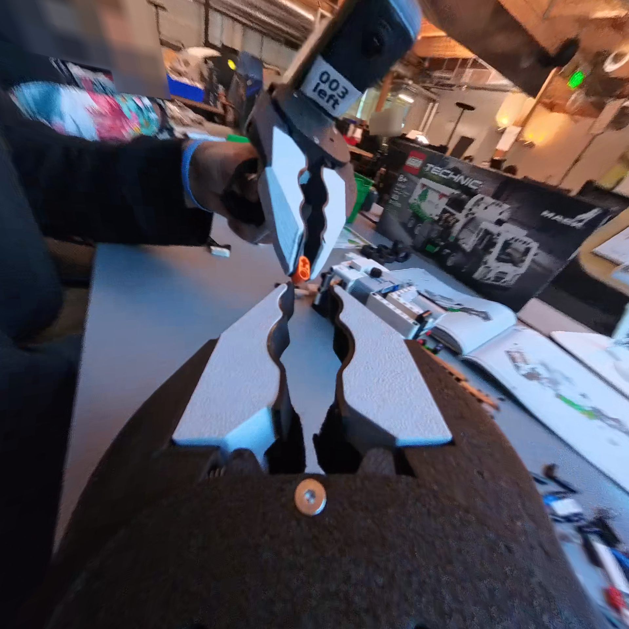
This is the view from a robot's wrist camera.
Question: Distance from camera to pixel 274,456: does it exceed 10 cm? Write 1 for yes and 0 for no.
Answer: 1

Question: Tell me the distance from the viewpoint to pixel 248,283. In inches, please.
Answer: I'd say 13.0 in.

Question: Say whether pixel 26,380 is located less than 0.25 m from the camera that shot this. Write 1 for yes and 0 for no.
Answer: 1

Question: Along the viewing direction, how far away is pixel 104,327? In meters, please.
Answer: Maybe 0.221 m.

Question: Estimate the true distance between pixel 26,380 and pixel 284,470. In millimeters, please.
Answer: roughly 172 mm

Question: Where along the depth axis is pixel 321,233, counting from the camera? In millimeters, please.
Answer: Estimated at 162 mm.

